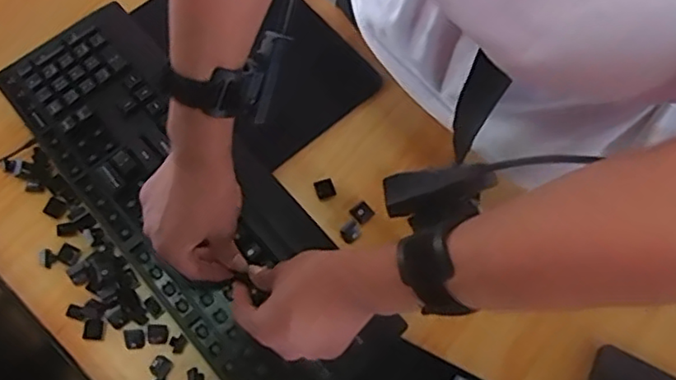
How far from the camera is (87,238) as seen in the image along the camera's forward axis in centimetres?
54.5

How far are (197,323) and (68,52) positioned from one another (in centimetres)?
29.8

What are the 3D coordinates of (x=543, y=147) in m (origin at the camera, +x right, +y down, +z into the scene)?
(0.159, -0.035, 0.521)

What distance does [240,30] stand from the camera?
1.315ft

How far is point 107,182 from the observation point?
55.0cm

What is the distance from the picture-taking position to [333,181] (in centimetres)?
60.2

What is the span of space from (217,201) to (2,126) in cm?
27.1

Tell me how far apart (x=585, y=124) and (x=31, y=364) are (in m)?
0.482

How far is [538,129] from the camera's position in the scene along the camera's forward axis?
1.681 ft

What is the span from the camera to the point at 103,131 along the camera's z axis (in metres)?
0.565

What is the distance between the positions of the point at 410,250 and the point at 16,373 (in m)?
0.352

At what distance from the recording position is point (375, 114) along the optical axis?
632 mm

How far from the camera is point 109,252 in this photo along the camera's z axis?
0.542m

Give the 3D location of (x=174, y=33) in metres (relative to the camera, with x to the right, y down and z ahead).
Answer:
(-0.109, -0.105, 0.394)

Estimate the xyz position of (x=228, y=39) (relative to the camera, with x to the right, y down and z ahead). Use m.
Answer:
(-0.073, -0.101, 0.398)

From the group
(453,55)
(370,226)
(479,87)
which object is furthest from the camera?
(370,226)

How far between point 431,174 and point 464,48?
126 millimetres

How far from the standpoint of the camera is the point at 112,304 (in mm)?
531

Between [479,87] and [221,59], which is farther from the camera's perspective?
[479,87]

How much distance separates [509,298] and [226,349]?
261 millimetres

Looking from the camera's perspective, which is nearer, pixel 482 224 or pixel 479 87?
pixel 482 224

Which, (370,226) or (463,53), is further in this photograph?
(370,226)

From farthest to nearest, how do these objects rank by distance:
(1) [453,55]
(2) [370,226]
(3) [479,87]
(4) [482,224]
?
(2) [370,226]
(1) [453,55]
(3) [479,87]
(4) [482,224]
